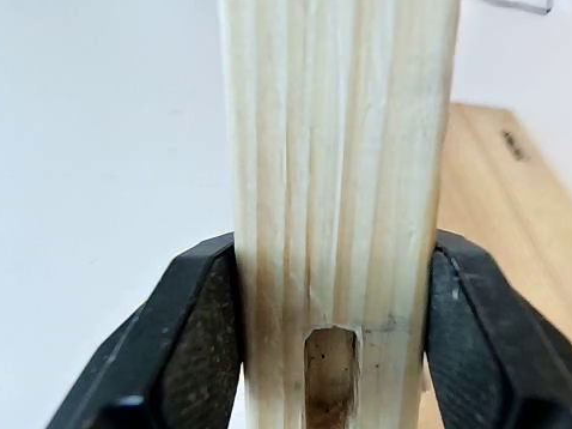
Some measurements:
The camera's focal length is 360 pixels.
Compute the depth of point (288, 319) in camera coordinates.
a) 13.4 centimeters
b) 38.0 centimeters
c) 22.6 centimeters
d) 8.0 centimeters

d)

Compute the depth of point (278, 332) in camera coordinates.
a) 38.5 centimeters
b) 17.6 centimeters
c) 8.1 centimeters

c)

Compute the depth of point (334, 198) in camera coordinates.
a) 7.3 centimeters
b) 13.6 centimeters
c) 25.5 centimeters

a)

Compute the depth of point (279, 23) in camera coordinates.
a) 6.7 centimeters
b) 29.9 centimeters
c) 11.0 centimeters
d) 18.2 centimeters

a)

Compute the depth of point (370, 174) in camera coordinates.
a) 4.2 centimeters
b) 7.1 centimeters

b)

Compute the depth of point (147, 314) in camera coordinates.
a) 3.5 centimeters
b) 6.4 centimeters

b)

